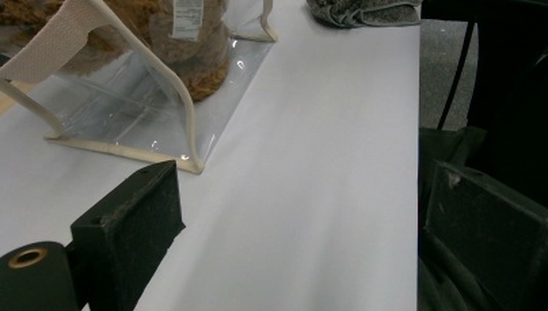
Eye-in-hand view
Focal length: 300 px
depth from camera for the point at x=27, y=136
It's roughly 35.3cm from the lens.
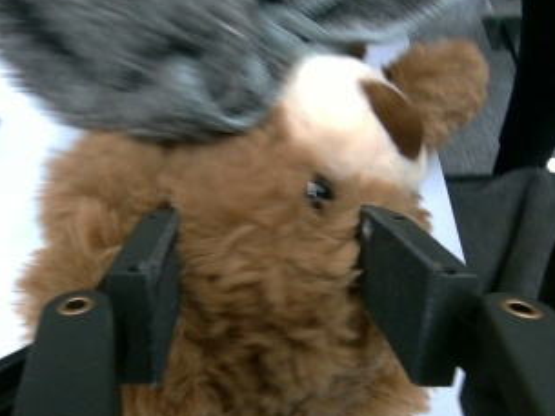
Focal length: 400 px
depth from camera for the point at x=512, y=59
It's roughly 123.1cm from the lens.
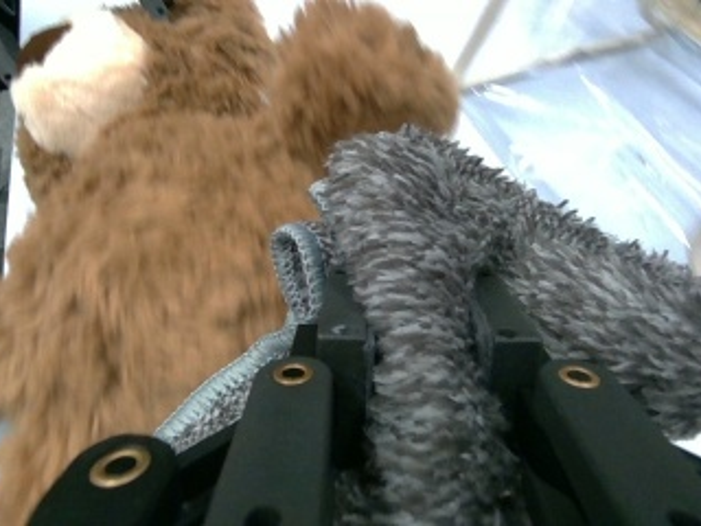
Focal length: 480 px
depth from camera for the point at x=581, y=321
It's roughly 9.2cm from the lens.
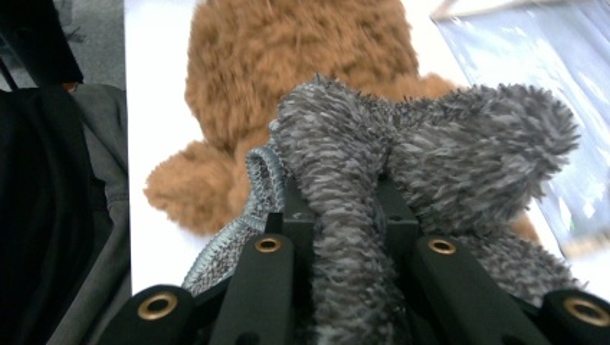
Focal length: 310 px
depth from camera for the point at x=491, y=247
It's roughly 9.3cm from the lens.
